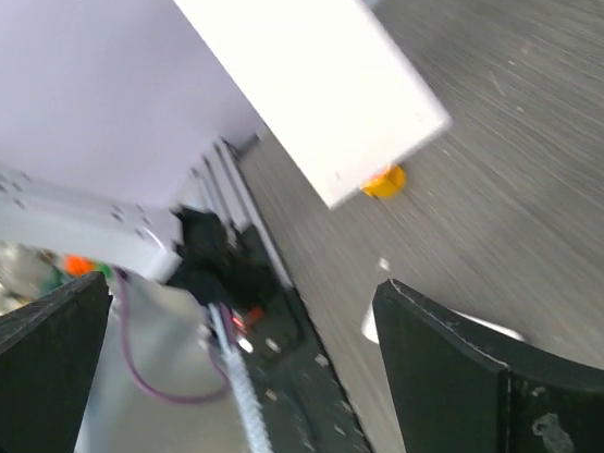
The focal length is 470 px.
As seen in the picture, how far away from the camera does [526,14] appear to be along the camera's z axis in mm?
489

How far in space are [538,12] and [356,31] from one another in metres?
0.484

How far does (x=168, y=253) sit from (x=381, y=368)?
0.231 meters

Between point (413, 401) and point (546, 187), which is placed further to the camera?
point (546, 187)

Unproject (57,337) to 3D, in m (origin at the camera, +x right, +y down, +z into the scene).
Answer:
(-0.057, 0.026, 0.104)

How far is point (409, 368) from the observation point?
120 mm

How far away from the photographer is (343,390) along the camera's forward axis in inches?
18.18

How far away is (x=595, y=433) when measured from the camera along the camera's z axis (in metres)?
0.059

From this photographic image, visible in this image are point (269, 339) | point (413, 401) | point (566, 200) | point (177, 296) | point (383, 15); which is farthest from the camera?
point (177, 296)

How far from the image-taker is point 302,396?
19.10 inches

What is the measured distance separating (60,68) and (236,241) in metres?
0.348

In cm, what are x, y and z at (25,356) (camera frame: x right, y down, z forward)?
(-5.5, 2.6, 8.8)

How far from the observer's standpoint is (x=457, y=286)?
0.427 meters

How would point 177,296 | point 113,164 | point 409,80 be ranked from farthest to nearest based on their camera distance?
point 113,164 > point 177,296 > point 409,80

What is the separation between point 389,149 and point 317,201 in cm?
49.8

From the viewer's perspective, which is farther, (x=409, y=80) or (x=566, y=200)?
(x=566, y=200)

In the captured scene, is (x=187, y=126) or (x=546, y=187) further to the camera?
(x=187, y=126)

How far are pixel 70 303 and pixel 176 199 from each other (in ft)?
2.391

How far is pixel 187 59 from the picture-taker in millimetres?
688

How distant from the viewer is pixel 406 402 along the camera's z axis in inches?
4.82

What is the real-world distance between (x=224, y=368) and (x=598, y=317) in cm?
39.4

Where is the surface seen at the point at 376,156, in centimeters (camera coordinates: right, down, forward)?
(1.3, -1.3, 8.8)

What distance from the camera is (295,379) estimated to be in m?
0.499
